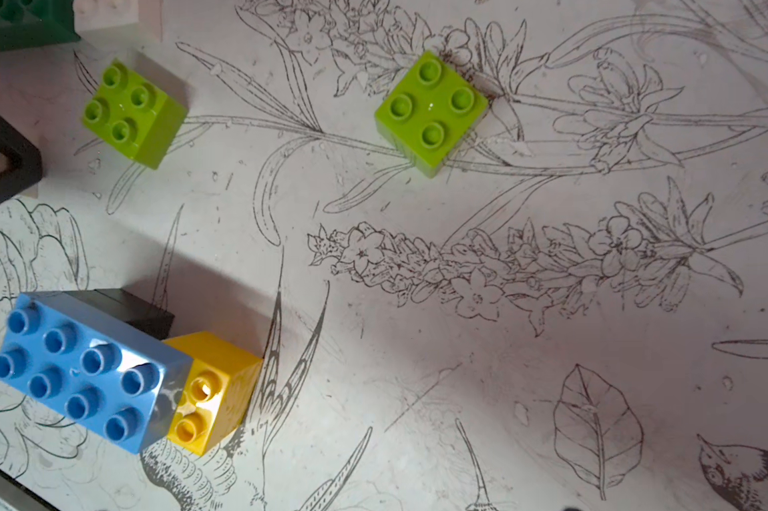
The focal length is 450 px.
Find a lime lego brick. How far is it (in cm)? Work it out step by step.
Position in the image: (430, 111)
Opposite edges: (395, 87), (461, 140)
Size in pixels = sqrt((461 - 395)^2 + (140 - 87)^2) = 85 px
True size: about 3.2 cm
Depth = focal length * true size / size in pixels = 450 * 3.2 / 85 = 16.9 cm
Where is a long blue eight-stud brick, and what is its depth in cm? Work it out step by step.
Position in the image: (96, 369)
Opposite edges: (7, 325), (174, 411)
Size in pixels = sqrt((174 - 7)^2 + (411 - 325)^2) = 188 px
True size: about 6.5 cm
Depth = focal length * true size / size in pixels = 450 * 6.5 / 188 = 15.6 cm
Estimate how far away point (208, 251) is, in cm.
21.3
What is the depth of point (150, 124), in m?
0.197
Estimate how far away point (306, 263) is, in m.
0.204
